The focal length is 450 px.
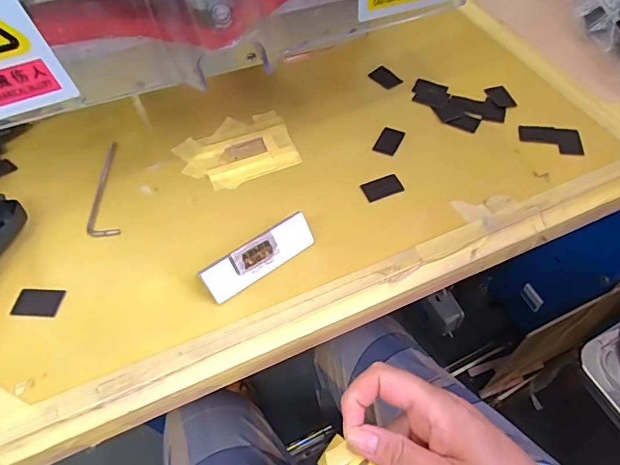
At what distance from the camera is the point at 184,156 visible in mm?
447

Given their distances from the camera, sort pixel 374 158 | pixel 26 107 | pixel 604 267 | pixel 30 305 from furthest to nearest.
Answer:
pixel 604 267 → pixel 374 158 → pixel 30 305 → pixel 26 107

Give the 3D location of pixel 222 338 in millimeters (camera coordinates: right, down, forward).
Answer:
(-62, 76, 330)

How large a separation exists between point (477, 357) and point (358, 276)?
2.896ft

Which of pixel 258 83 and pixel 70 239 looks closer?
pixel 70 239

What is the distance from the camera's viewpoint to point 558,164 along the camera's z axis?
40.0cm

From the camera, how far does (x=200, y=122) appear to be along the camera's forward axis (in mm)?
476

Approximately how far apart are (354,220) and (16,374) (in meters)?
0.27

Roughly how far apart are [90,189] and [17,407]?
0.625 feet

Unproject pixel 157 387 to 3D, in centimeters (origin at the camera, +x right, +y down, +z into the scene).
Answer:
(-10.5, 10.8, 32.3)

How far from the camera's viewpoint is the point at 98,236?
39.7cm

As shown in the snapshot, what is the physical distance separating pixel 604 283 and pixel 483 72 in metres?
0.50

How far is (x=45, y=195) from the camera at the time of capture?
0.43 m

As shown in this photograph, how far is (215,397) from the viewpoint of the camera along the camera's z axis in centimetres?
53.1

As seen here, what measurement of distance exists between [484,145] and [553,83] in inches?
5.03

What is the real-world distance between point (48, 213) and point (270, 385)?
0.80 meters

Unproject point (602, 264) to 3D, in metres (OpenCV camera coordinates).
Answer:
(0.511, 0.056, 0.740)

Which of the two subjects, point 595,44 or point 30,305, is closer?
point 30,305

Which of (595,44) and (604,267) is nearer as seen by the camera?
(595,44)

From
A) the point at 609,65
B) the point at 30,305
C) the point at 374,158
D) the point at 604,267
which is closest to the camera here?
the point at 30,305

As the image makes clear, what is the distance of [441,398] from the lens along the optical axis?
283 millimetres

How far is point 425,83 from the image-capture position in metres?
0.48

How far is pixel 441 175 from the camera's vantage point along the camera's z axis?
15.88 inches
